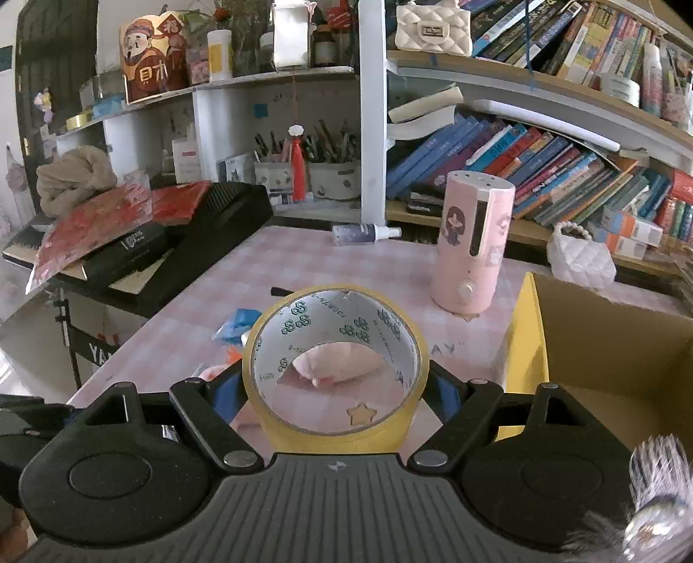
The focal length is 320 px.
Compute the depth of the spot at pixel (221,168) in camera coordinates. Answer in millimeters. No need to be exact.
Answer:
751
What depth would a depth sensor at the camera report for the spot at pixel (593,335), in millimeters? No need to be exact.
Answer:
237
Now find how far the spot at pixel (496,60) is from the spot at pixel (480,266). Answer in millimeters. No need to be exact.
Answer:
392
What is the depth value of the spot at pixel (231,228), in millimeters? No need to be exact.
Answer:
558
